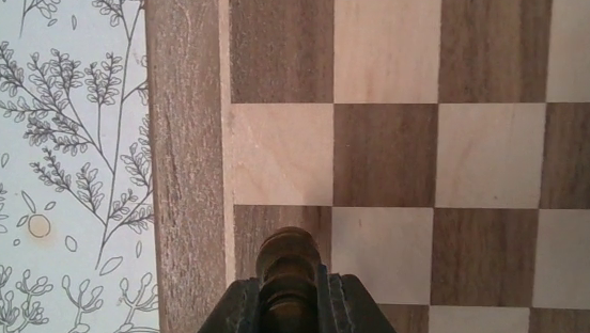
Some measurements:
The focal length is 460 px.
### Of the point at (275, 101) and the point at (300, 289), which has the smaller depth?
The point at (300, 289)

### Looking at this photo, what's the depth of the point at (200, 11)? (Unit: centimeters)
Around 13.0 cm

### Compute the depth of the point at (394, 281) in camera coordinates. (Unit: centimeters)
Around 14.1 cm

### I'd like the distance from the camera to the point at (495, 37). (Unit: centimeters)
Around 12.6 cm

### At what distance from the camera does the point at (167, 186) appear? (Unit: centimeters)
Around 14.1 cm

